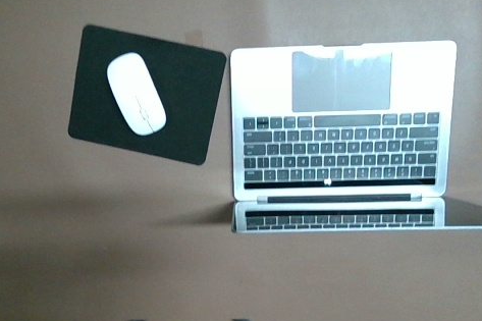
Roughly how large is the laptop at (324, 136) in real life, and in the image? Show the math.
True size ≈ 30.3 cm
Edge pixels: (233, 139), (450, 134)
Size in the image = √((450 - 233)² + (139 - 134)²) = 217 px
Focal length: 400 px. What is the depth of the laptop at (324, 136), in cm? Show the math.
Distance = focal length × true size / size in the image = 400 × 30.3 / 217 = 55.9 cm
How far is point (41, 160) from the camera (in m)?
0.590
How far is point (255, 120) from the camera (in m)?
0.557
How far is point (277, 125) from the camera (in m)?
0.556
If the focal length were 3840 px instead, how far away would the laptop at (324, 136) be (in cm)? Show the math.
Distance = focal length × true size / size in the image = 3840 × 30.3 / 217 = 536.2 cm
